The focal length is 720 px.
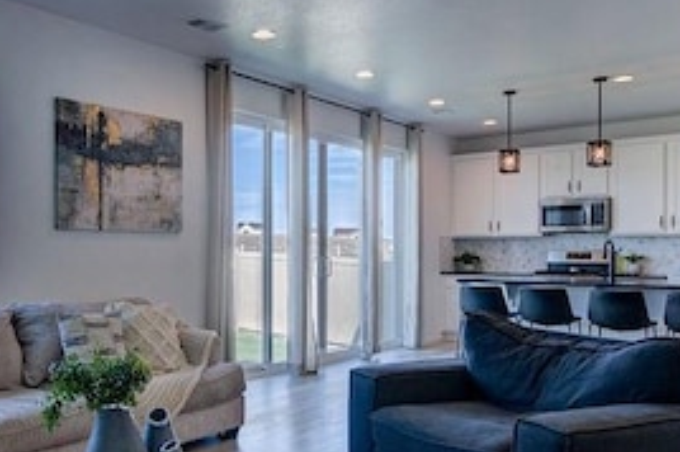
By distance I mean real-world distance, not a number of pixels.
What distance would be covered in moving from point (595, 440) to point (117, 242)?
344 cm

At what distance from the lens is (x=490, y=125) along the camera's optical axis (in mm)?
9135

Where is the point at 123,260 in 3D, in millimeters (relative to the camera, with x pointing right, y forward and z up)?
(-1565, 4933, -245)

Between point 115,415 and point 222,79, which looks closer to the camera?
point 115,415

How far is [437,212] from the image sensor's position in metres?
9.37

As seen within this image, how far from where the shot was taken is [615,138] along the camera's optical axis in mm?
8955

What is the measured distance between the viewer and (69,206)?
453cm

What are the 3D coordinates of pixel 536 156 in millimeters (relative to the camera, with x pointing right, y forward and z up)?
(2258, 9127, 822)

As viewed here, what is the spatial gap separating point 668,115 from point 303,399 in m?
5.56

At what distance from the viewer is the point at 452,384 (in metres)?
3.59

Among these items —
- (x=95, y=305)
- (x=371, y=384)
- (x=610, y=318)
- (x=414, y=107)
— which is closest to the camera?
(x=371, y=384)

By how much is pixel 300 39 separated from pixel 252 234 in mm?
1961

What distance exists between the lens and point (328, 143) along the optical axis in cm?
739

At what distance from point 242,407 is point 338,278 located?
3.22 metres

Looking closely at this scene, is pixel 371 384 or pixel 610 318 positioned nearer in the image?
pixel 371 384

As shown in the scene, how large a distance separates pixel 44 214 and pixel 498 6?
3122 millimetres

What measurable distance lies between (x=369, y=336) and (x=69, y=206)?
3991 millimetres

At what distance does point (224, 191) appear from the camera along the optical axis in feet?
18.6

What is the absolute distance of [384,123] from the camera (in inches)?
326

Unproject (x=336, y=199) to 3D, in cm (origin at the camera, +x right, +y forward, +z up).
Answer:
(-9, 750, 27)

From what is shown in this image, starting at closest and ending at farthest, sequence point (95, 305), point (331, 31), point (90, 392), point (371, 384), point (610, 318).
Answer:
1. point (90, 392)
2. point (371, 384)
3. point (95, 305)
4. point (331, 31)
5. point (610, 318)

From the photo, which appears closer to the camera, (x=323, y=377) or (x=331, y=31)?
(x=331, y=31)

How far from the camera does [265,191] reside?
6548 mm
